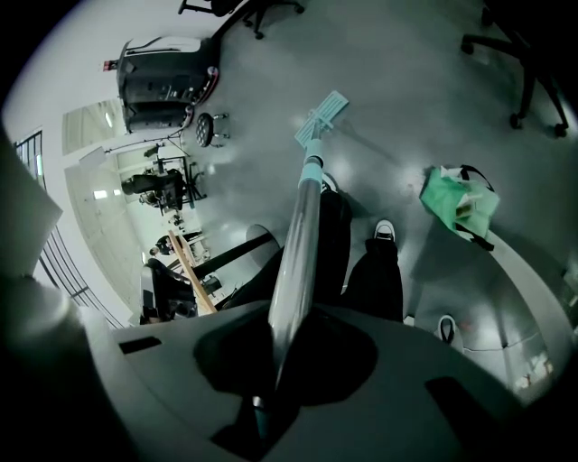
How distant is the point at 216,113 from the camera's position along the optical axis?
114.1 centimetres

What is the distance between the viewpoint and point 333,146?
2.193ft

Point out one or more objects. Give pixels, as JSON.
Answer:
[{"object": "pole", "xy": [302, 225]}]

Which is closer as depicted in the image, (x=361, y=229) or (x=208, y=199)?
(x=361, y=229)

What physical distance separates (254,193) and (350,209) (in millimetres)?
864

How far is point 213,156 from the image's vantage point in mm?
1468

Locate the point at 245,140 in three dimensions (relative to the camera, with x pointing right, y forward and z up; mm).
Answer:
(-386, 1043, 810)

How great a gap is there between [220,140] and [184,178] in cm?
186.7

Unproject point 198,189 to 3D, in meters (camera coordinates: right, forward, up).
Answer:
(-1.667, 2.182, 0.790)

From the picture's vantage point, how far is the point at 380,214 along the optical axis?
0.65 metres

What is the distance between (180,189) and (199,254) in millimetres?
3031

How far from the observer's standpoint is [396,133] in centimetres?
45.6

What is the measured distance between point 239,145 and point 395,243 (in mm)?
1430

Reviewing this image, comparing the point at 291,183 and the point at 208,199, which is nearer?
the point at 291,183

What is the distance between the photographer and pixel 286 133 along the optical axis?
2.619ft

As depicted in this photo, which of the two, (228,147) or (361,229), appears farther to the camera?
(228,147)

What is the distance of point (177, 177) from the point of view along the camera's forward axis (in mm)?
1598

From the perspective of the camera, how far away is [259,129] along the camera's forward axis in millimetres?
912
